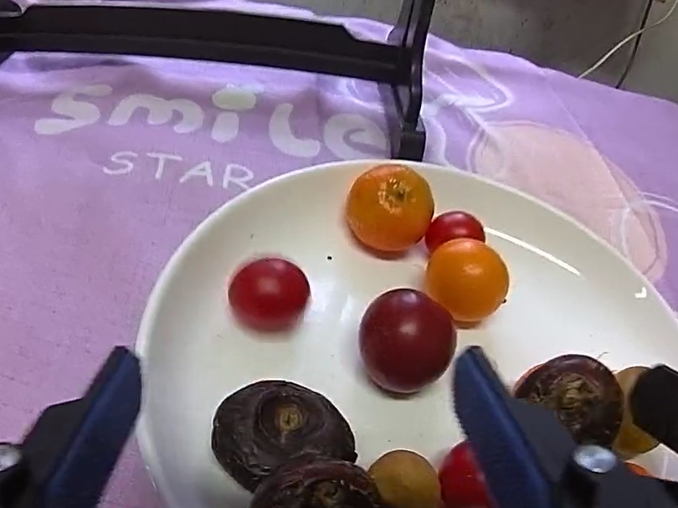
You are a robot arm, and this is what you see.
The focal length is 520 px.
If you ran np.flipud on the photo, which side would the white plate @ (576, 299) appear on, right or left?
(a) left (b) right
(b)
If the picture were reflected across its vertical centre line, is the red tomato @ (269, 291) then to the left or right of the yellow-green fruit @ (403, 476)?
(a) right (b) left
(a)
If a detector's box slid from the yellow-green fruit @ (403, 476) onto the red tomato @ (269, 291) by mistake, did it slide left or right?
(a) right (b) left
(b)
